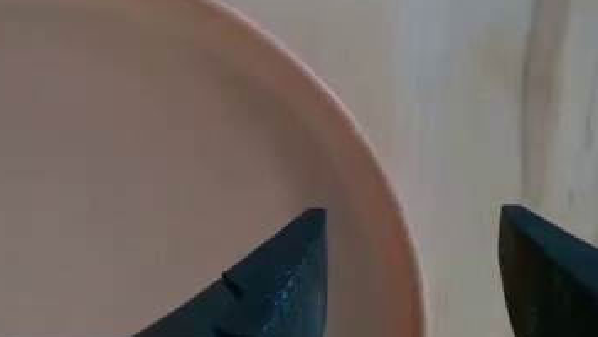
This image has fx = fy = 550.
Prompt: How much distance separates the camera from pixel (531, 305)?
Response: About 8.6 cm.

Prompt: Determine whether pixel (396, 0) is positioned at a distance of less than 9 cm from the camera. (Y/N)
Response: N.

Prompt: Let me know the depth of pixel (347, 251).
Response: About 14.4 cm.

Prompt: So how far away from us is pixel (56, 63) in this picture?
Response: About 14.0 cm.

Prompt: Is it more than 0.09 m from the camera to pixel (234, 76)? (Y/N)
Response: Y.

